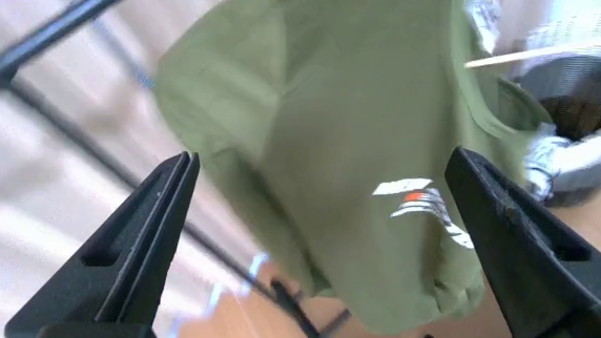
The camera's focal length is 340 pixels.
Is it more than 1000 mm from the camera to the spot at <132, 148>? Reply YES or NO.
NO.
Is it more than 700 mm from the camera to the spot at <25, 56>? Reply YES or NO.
NO.
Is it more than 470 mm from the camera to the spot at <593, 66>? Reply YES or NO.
YES.
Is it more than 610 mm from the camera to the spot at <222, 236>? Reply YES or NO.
YES.
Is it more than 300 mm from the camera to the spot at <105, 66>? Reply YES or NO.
YES.
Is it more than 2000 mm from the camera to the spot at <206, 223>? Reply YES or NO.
NO.
